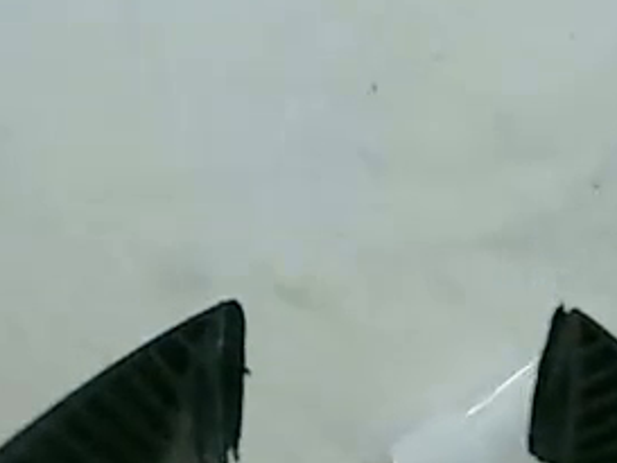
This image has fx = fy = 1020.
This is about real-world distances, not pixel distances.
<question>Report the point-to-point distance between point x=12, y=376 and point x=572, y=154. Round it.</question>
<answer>17 cm</answer>
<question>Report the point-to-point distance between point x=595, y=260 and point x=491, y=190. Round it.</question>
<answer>3 cm</answer>
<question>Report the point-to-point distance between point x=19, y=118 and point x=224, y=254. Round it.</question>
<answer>9 cm</answer>
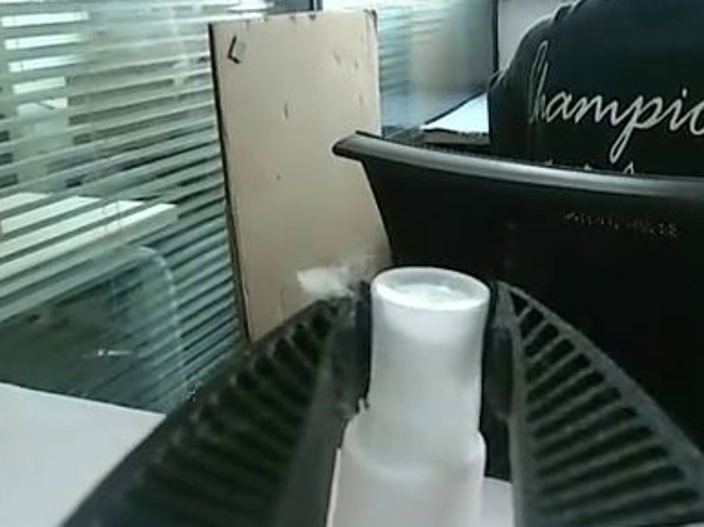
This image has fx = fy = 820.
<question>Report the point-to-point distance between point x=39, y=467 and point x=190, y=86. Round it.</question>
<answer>87 cm</answer>
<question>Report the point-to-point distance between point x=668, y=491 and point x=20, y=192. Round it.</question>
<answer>120 cm</answer>
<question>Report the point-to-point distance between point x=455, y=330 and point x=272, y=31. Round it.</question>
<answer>129 cm</answer>
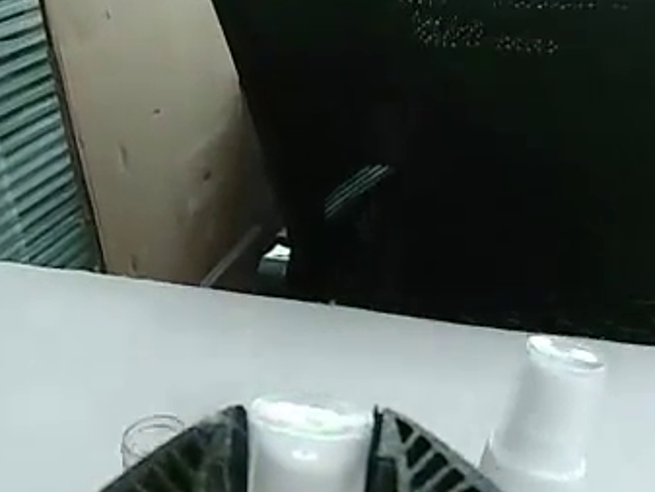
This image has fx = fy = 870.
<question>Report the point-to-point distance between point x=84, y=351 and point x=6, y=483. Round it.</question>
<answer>12 cm</answer>
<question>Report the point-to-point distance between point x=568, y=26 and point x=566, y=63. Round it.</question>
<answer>3 cm</answer>
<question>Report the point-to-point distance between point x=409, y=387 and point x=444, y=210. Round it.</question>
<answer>21 cm</answer>
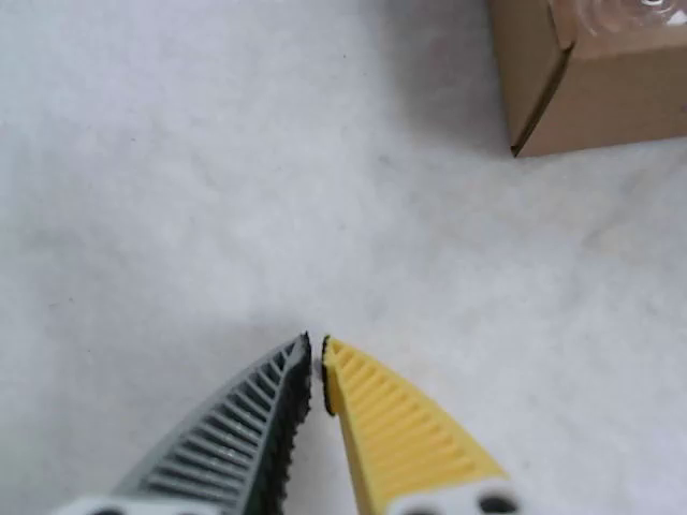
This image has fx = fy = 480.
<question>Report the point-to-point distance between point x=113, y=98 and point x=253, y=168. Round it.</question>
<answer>6 cm</answer>
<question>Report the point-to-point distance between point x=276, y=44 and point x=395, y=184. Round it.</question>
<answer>7 cm</answer>
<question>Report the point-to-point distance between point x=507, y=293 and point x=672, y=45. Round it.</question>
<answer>8 cm</answer>
